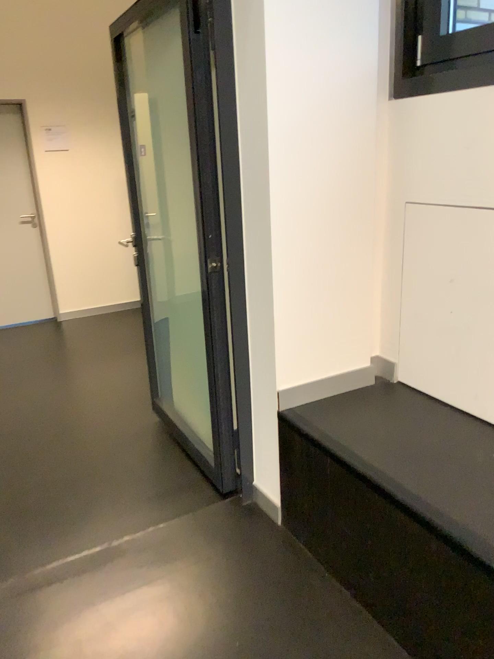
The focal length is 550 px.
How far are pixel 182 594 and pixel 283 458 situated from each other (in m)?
0.57

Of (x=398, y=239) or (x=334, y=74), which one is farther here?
(x=398, y=239)

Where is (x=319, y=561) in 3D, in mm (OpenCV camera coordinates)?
(253, 826, 1886)

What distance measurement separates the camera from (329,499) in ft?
5.84

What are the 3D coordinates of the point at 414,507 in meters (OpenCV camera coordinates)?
(0.44, 0.49, 1.44)

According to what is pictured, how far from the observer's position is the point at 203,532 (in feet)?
6.91

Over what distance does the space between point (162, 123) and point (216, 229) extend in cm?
77

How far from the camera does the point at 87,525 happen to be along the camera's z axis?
2.23 m

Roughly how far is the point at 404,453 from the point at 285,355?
0.52m

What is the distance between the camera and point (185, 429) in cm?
275

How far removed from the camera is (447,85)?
1.74 metres

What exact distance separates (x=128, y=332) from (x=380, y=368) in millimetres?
3190

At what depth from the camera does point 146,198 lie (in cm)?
273

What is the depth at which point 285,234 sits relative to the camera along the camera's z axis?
5.98 feet

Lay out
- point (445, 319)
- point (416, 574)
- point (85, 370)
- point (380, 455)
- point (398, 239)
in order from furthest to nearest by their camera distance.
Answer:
point (85, 370)
point (398, 239)
point (445, 319)
point (380, 455)
point (416, 574)

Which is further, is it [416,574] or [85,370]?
[85,370]

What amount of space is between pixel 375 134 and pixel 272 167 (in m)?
0.46

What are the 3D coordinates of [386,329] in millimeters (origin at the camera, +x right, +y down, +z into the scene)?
(550, 28, 2141)

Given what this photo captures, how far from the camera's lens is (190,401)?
105 inches

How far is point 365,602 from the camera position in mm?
1681

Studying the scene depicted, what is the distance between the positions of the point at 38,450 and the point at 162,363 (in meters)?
0.80

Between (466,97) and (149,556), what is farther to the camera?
(149,556)

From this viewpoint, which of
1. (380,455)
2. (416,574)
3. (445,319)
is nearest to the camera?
(416,574)
